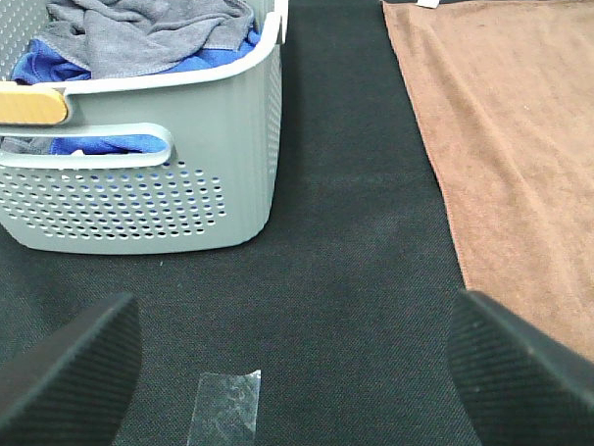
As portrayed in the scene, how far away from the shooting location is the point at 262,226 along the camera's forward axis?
0.434 metres

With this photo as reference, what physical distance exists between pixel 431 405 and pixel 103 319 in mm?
300

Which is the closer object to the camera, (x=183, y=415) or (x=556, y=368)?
(x=556, y=368)

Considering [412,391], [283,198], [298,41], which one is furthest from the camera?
[298,41]

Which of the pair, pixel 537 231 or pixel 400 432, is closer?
pixel 400 432

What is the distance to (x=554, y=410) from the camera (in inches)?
3.17

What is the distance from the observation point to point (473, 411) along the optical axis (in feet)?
0.365

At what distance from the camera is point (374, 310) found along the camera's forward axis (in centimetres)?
39.1

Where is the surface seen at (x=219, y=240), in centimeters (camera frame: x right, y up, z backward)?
(-6.6, -1.5, -41.3)

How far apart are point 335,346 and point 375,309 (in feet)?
0.150

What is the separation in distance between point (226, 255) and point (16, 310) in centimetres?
17.2

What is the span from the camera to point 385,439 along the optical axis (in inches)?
13.12

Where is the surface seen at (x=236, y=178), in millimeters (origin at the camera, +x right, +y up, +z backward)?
(-45, 33, -356)

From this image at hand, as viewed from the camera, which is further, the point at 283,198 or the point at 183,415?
the point at 283,198

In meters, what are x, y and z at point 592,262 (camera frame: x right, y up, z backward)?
(0.249, -0.033, -0.415)

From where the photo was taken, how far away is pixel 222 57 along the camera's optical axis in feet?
1.698

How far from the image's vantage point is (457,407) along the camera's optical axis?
0.345 m

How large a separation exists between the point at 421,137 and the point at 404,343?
23.6cm

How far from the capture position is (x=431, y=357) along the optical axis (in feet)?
1.205

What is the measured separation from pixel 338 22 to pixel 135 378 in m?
0.632

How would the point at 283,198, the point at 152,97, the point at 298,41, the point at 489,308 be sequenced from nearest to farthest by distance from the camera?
the point at 489,308 < the point at 152,97 < the point at 283,198 < the point at 298,41

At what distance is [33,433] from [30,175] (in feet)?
0.977

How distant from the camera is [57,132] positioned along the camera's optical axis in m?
0.296
